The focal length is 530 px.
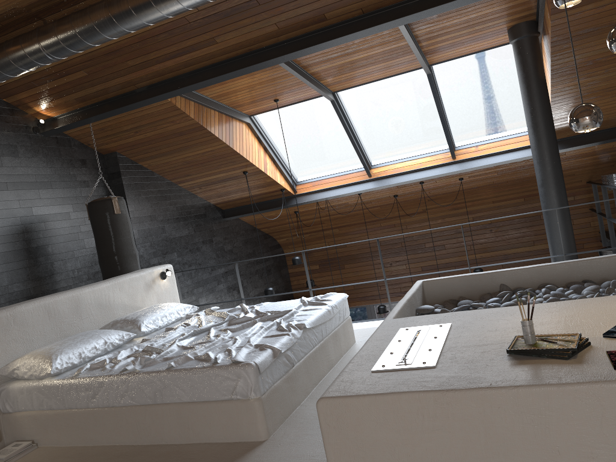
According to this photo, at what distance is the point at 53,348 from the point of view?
3.65m

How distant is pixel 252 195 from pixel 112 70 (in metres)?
3.71

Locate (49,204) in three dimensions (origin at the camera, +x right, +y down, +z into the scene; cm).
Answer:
(-298, -29, 613)

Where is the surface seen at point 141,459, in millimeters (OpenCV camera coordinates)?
(-917, 1267, 2940)

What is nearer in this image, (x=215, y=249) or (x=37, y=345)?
(x=37, y=345)

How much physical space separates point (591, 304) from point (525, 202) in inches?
280

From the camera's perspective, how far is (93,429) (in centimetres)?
329

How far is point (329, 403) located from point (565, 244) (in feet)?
15.3

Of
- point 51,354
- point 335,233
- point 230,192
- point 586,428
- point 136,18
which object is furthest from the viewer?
point 335,233

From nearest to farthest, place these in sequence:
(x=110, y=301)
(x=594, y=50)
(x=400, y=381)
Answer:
(x=400, y=381), (x=110, y=301), (x=594, y=50)

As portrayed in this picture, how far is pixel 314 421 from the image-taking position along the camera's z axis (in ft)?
9.86

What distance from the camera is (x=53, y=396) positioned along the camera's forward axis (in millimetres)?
3398

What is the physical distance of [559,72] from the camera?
585cm

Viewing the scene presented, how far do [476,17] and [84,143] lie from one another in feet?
16.1

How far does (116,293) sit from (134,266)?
1.31 meters

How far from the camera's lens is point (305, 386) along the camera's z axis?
3.39 metres

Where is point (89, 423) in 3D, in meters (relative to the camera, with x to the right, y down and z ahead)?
(-1.35, 1.20, 3.30)

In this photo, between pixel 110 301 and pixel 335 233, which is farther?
pixel 335 233

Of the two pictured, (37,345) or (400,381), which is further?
(37,345)

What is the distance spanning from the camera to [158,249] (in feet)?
24.7

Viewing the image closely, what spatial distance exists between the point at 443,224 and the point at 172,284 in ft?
20.3

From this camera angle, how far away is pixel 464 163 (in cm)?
789

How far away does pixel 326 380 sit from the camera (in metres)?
3.65
